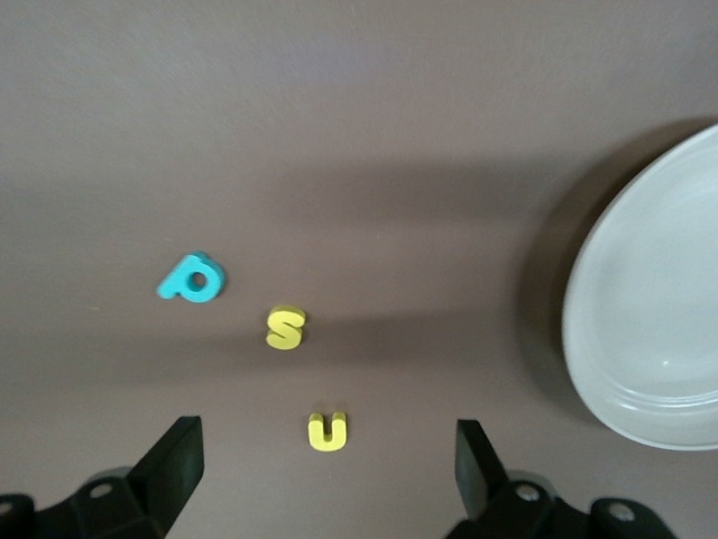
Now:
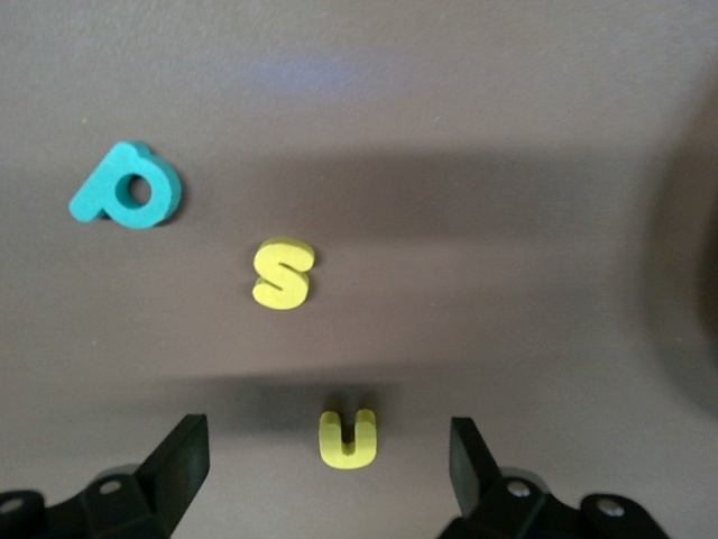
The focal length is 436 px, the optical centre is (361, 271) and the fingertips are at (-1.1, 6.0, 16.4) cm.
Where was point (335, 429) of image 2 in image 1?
[319, 425]
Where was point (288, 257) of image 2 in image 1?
[288, 319]
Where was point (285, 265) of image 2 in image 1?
[286, 323]
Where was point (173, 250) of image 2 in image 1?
[217, 314]
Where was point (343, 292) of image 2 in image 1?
[324, 337]
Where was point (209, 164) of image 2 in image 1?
[241, 263]
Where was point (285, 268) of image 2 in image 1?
[286, 325]
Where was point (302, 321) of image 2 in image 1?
[297, 356]
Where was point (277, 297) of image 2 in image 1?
[281, 342]
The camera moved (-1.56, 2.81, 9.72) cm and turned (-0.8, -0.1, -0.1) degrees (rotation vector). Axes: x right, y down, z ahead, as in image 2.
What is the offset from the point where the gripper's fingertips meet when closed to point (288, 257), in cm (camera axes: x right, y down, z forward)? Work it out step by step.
In image 1: (288, 319)
Lens distortion: small
Without the rotation = (288, 319) rotated by (0.8, 0.1, 0.1) degrees = (289, 313)
Shift in y = 313 − 257 = 56 px
Pixels from centre = 313 − 271 = 42 px
Depth = (focal length × move down − pixels from centre × move ahead) / shift = (436 × 2.81 − 42 × 9.72) / 56 = (1225.16 − 408.24) / 56 = 816.92 / 56 = 14.6 cm
Right of the camera = (x − centre x) × depth / focal length = (288 − 361) × 14.6 / 436 = -2.4 cm
Down from the camera = (y − centre y) × depth / focal length = (257 − 271) × 14.6 / 436 = -0.5 cm
From the fingertips = (right, down, depth) − fingertips = (-2.4, -0.5, 14.6) − (-1.1, 6.0, 16.4) = (-1.3, -6.5, -1.8) cm
Between the fingers? no
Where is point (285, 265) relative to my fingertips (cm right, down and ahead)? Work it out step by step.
In image 1: (286, 323)
Lens distortion: small
Without the rotation = (286, 323) rotated by (0.8, 0.1, 0.1) degrees = (287, 317)
Shift in y = 317 − 265 = 52 px
Pixels from centre = 317 − 271 = 46 px
Depth = (focal length × move down − pixels from centre × move ahead) / shift = (436 × 2.81 − 46 × 9.72) / 52 = (1225.16 − 447.12) / 52 = 778.04 / 52 = 15.0 cm
Right of the camera = (x − centre x) × depth / focal length = (285 − 361) × 15.0 / 436 = -2.6 cm
Down from the camera = (y − centre y) × depth / focal length = (265 − 271) × 15.0 / 436 = -0.2 cm
From the fingertips = (right, down, depth) − fingertips = (-2.6, -0.2, 15.0) − (-1.1, 6.0, 16.4) = (-1.5, -6.2, -1.4) cm
Between the fingers? no
